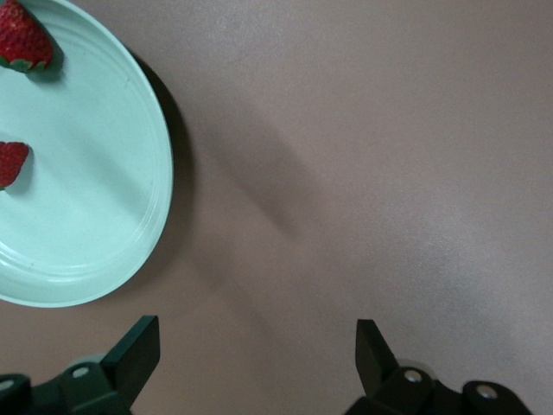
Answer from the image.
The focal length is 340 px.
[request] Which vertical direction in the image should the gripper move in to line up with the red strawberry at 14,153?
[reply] Up.
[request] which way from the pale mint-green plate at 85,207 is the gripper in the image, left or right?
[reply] Right.
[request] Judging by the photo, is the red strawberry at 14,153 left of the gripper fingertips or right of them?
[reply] Left.
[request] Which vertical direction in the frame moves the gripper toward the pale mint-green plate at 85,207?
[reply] Up.
